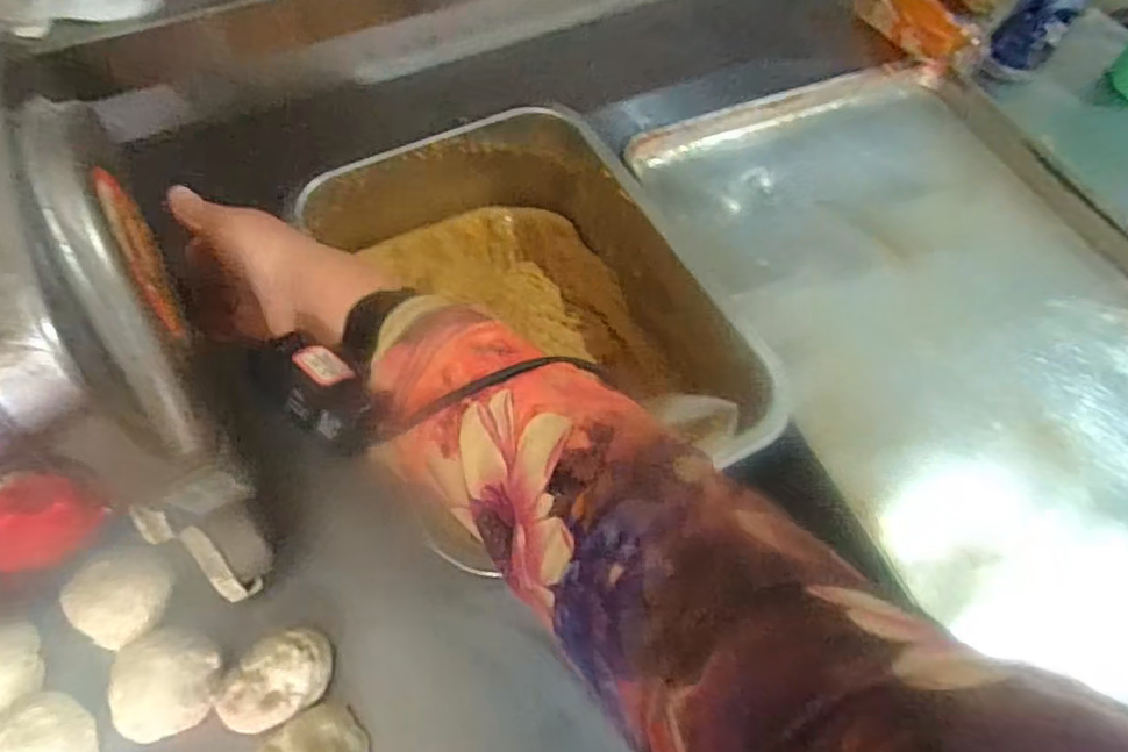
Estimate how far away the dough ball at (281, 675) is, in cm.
49.3
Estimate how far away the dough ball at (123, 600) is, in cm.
51.4
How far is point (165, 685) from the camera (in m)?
0.472
